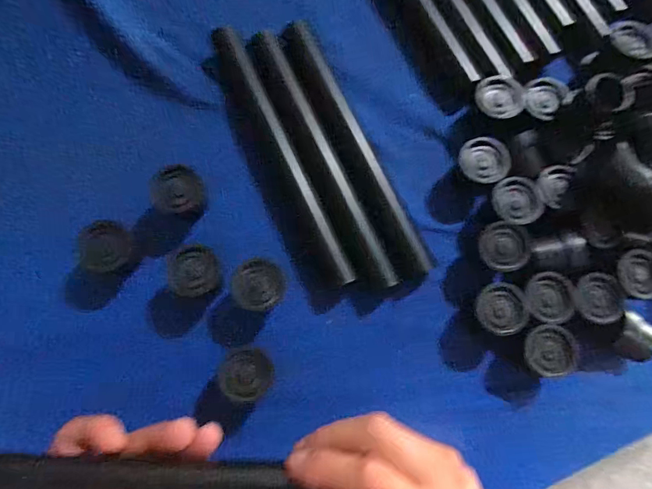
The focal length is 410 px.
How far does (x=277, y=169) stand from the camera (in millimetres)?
311

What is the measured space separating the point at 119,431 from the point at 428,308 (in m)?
0.216

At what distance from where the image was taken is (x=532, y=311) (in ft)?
0.933

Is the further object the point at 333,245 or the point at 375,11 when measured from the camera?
the point at 375,11

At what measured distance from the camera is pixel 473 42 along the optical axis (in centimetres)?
33.9

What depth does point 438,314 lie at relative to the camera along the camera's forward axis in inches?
12.33

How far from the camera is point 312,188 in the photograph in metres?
0.305

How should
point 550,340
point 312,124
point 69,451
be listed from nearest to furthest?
point 69,451
point 550,340
point 312,124

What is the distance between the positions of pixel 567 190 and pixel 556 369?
12.9 cm

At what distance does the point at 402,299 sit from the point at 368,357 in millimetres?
50

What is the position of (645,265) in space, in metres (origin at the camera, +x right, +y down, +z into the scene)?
(0.228, 0.015, 0.296)

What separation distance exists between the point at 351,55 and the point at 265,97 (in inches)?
3.15

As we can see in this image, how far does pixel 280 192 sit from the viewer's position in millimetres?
310

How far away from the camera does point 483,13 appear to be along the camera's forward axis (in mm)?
345

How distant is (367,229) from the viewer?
303 millimetres

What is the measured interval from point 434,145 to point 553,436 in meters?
0.234

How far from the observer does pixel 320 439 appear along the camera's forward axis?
0.228 metres

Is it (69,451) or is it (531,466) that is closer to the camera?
(69,451)

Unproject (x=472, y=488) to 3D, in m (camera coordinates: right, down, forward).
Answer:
(0.074, 0.124, 0.211)

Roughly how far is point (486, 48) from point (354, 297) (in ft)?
0.753

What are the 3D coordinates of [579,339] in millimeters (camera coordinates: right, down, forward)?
(174, 65, 285)

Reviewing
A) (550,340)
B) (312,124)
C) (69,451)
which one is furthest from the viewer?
(312,124)
